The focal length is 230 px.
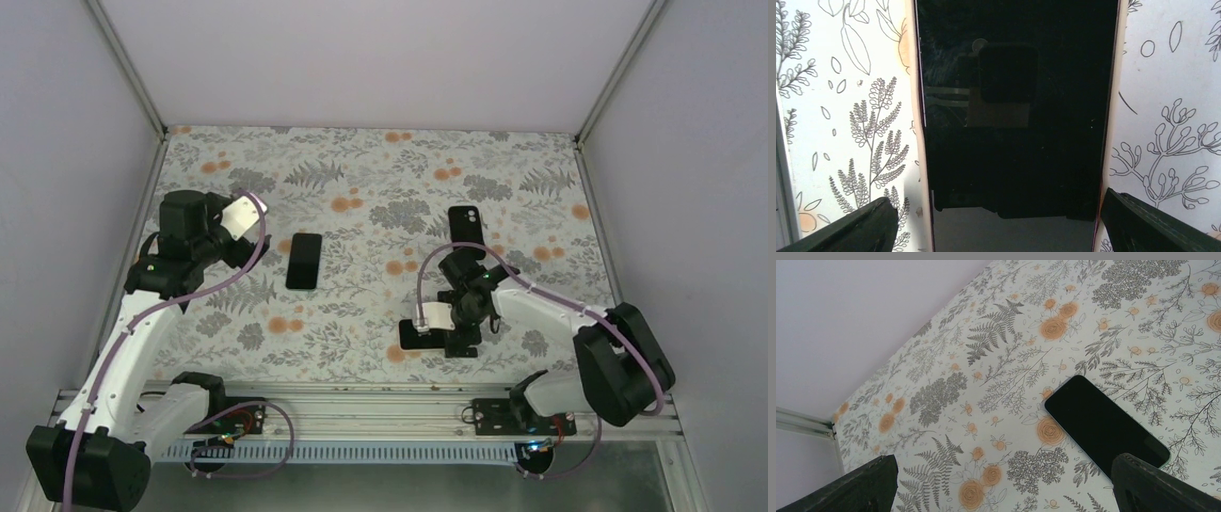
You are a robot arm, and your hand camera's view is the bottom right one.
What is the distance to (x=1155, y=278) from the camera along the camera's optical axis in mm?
345

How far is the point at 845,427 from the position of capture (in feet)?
1.628

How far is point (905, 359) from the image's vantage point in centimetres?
50.9

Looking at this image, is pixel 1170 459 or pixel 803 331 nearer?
pixel 1170 459

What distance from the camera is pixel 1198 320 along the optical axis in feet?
0.971

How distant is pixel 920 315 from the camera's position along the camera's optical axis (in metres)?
0.529

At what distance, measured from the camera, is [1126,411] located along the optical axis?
0.937ft

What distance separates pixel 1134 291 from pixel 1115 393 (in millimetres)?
173

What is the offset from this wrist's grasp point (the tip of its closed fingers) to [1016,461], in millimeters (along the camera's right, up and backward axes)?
(22, -71, -220)

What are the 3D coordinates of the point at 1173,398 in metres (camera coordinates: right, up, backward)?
(0.210, -0.016, -0.271)

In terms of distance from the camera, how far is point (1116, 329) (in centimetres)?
33.6

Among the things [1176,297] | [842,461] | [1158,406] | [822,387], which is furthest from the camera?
[822,387]

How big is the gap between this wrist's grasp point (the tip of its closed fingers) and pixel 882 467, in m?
0.047

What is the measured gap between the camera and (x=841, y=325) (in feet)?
1.467

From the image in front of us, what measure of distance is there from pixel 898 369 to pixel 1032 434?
1.126 feet

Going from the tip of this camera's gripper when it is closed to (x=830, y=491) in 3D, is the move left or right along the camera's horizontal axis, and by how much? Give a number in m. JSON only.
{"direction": "left", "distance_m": 0.050}

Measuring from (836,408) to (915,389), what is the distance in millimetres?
255

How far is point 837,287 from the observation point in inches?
15.91

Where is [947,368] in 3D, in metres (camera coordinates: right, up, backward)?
(-0.102, 0.032, -0.444)

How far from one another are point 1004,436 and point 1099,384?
0.154m

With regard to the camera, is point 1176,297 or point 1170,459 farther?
point 1176,297

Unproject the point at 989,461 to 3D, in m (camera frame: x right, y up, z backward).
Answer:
(-0.016, -0.110, -0.333)

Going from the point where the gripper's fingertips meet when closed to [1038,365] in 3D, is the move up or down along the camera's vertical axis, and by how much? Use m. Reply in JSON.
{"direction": "up", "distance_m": 0.066}

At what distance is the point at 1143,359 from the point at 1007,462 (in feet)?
0.765

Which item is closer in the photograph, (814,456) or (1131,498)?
(1131,498)

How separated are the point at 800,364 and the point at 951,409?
0.329 meters

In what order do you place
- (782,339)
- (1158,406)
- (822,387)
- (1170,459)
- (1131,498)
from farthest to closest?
1. (822,387)
2. (782,339)
3. (1158,406)
4. (1170,459)
5. (1131,498)
